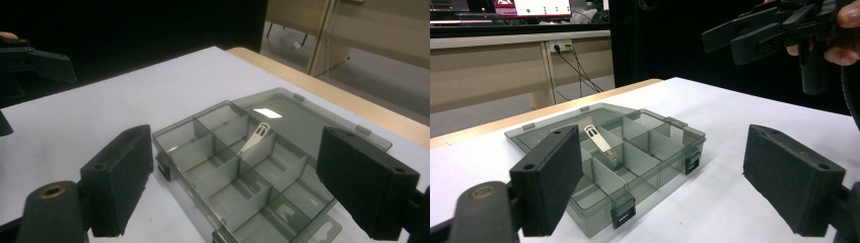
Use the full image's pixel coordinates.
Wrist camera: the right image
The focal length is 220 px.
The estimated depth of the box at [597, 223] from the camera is 0.7 feet.
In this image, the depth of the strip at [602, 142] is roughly 1.0 feet.
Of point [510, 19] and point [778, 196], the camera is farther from point [510, 19].
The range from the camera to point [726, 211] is 0.8 feet.
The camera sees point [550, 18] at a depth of 4.9 feet.
